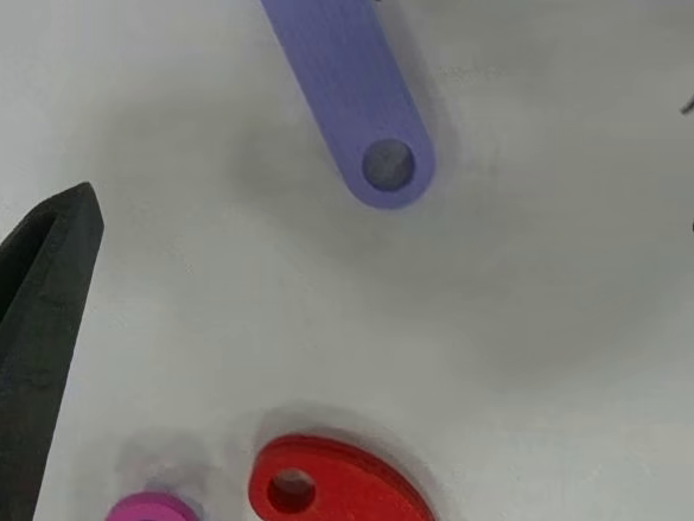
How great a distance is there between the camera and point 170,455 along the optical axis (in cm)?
16.5

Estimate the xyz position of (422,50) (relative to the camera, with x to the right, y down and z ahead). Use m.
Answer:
(0.015, -0.040, 0.146)

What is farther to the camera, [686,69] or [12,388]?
[686,69]

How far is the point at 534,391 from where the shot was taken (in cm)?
16.1

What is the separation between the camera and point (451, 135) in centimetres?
15.0

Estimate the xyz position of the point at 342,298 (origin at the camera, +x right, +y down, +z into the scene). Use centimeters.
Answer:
(-0.1, 0.8, 15.7)

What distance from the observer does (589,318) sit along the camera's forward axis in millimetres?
158

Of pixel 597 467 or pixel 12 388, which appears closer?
pixel 12 388

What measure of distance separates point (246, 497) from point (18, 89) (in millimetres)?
96

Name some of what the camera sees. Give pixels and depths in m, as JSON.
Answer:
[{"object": "purple strip", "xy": [313, 7], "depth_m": 0.137}]

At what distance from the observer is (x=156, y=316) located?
15.8cm

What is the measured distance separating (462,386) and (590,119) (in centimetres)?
6.0

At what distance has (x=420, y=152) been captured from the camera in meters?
0.143

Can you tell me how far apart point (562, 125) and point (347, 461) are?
0.264 feet

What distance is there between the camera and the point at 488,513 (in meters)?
0.168

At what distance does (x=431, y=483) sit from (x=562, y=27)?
98 mm

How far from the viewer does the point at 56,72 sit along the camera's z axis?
0.483ft
